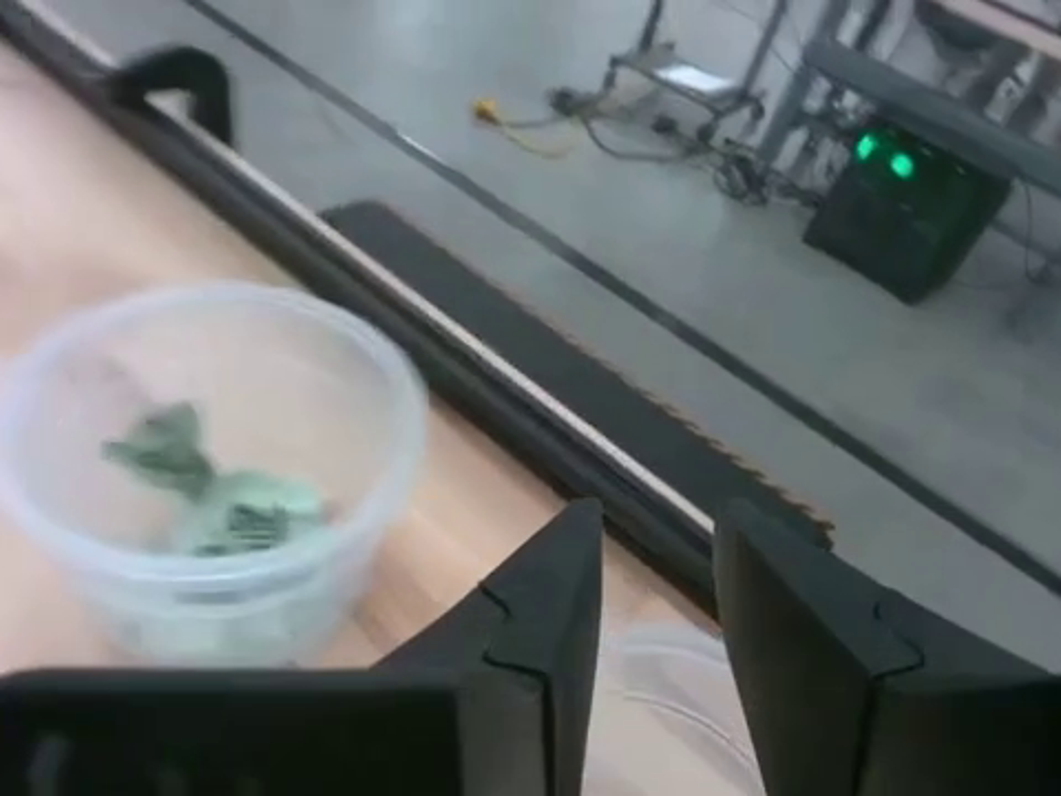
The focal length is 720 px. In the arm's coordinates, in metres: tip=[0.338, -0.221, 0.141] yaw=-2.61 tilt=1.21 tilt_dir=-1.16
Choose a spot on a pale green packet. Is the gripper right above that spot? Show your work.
Pale green packet: pixel (257, 509)
Where the gripper would land: below the picture
Gap right in the picture ≈ -0.084 m
Gap up in the picture ≈ 0.076 m
Picture right, in the arm's axes = (cos(yaw), sin(yaw)) = (cos(-2.61), sin(-2.61)) = (-0.862, -0.507)
Picture up, in the arm's axes = (-sin(yaw), cos(yaw)) = (0.507, -0.862)
Move = gap right × picture right + gap up × picture up = -0.084 × (-0.862, -0.507) + 0.076 × (0.507, -0.862) = (0.111, -0.023) m
Target = tip + move = (0.338, -0.221) + (0.111, -0.023) = (0.449, -0.244) m
Distance to move = √(0.111² + (-0.023)²) = 0.113 m
Lined up (within 0.02 m)? 0.113 ≥ 0.02, so no
